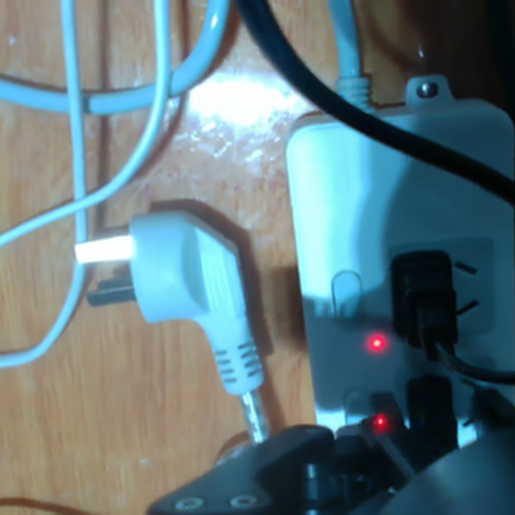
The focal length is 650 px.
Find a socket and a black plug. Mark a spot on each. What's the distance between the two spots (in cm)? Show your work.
Socket: pixel (381, 206), depth ≈ 20.0 cm
Black plug: pixel (422, 269), depth ≈ 19.8 cm
Offset across the image ≈ 2.3 cm
Depth offset = 20.0 - 19.8 = 0.2 cm
Distance = √(offset across the image² + depth offset²) = √(2.3² + 0.2²) = 2.3 cm
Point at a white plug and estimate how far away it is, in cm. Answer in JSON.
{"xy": [183, 286], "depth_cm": 20.5}
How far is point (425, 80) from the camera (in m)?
0.213
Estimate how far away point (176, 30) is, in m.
0.210
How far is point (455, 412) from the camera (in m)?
0.221
